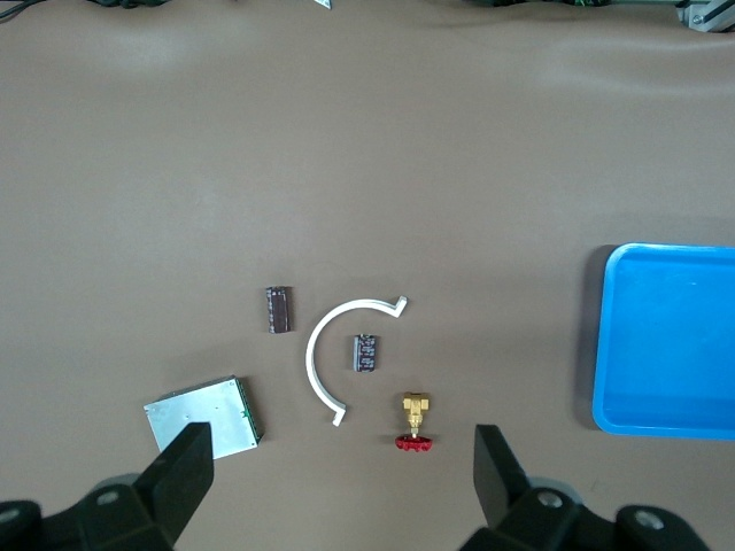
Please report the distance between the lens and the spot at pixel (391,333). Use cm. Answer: 62.5 cm
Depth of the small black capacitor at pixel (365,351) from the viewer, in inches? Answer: 23.7 in
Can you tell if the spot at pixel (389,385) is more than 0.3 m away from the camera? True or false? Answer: true
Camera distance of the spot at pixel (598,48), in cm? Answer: 59.9 cm
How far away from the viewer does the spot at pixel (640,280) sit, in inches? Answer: 24.4 in
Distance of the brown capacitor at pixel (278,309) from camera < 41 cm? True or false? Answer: false
